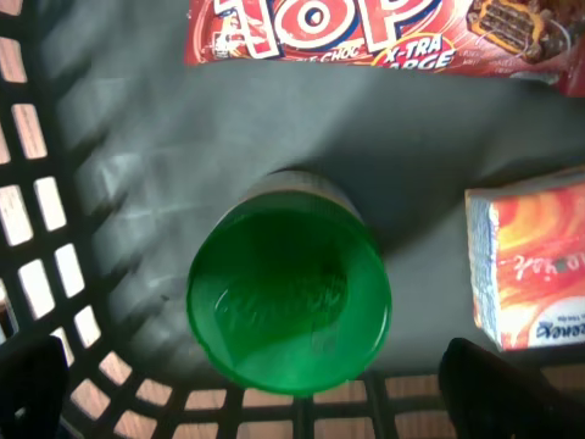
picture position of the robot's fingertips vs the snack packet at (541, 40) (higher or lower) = lower
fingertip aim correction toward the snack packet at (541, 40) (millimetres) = right 114, then up 68
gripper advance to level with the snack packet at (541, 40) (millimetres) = 97
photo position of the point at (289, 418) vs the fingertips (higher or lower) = lower
